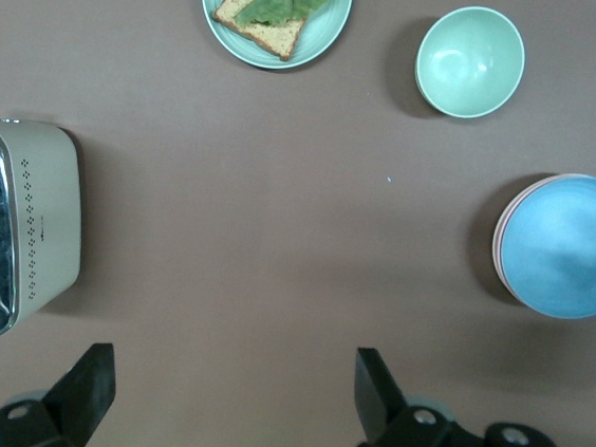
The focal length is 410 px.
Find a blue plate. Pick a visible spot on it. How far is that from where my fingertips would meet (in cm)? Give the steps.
Where the fingertips would meet: pixel (235, 369), depth ≈ 16.4 cm
Blue plate: pixel (547, 244), depth ≈ 57.3 cm
Ahead = object depth - fingertip depth = 57.3 - 16.4 = 40.9 cm
Right of the fingertips ≈ 41.5 cm
Down from the fingertips ≈ -2.0 cm
Total distance = √(ahead² + right² + down²) = √(40.9² + 41.5² + (-2.0)²) = 58.3 cm
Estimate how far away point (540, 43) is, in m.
0.552
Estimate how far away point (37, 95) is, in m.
0.584
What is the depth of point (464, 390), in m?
0.638
